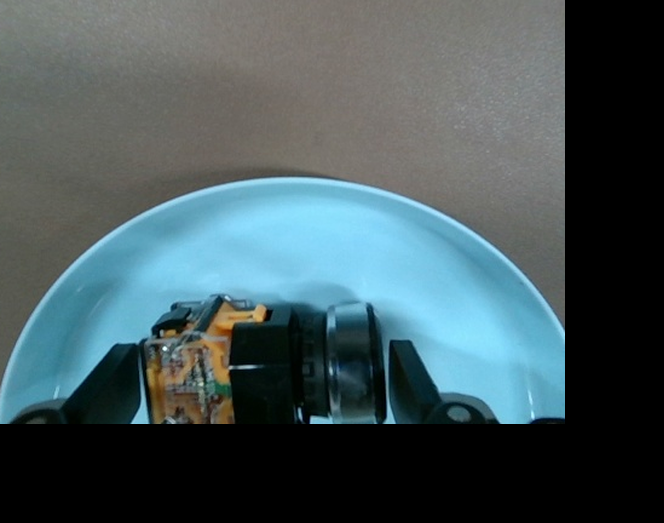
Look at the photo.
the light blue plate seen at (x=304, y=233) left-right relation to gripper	right
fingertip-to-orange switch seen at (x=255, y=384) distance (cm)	3.7
